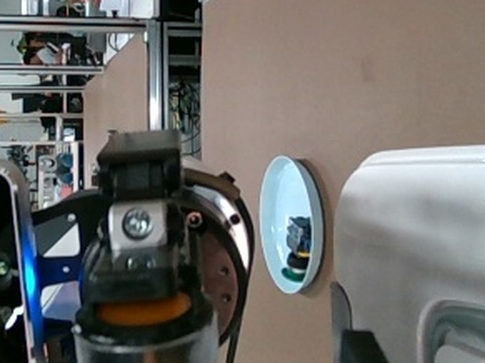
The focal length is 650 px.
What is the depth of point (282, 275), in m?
0.870
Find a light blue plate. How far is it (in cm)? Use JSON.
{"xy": [287, 190], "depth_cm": 87.2}
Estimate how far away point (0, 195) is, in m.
0.299
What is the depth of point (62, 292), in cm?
31.9
